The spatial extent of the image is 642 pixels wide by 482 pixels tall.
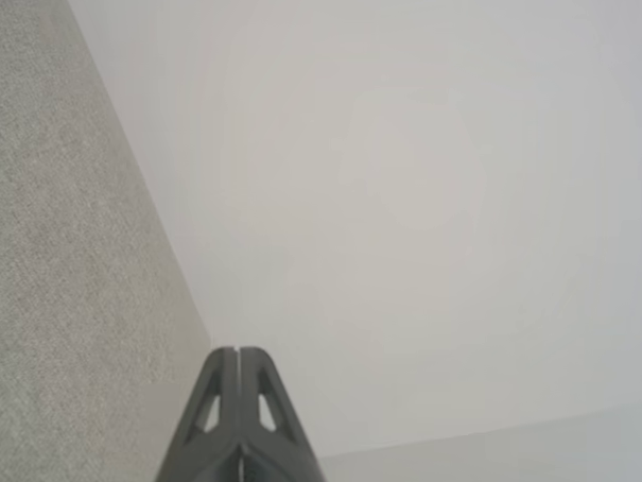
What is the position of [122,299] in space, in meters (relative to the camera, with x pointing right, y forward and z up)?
(-0.120, 0.299, -0.035)

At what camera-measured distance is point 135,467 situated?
26.5 cm

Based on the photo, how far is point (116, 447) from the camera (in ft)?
0.827

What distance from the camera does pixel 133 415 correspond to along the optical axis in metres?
0.276

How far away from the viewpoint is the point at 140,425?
0.927 feet

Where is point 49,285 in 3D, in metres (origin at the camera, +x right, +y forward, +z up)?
(-0.128, 0.229, -0.020)

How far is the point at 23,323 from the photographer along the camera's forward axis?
204 millimetres

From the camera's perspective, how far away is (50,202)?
24.8 cm

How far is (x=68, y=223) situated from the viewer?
25.9 cm

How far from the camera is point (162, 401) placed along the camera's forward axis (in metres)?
0.320

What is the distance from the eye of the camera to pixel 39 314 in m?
0.216
